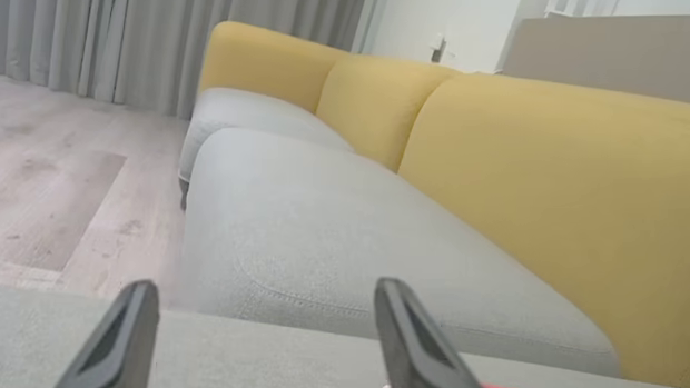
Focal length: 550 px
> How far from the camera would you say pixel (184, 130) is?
Estimated at 311 centimetres.
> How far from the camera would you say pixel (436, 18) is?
Estimated at 254 centimetres.
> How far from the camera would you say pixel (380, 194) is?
Estimated at 112 centimetres.
